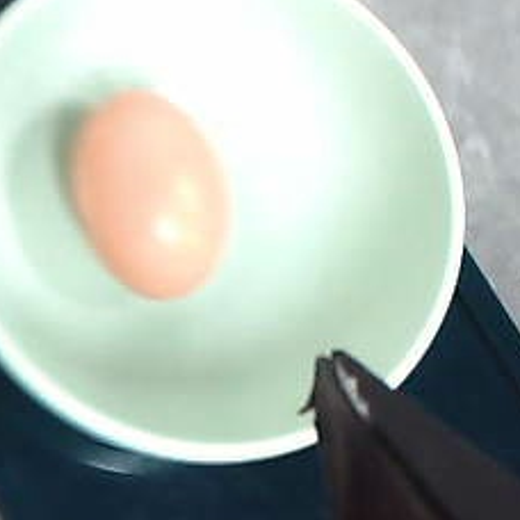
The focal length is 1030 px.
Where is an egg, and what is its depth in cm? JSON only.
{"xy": [149, 185], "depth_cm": 31.6}
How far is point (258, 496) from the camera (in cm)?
30.5
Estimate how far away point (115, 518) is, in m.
0.297
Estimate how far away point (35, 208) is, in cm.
30.4
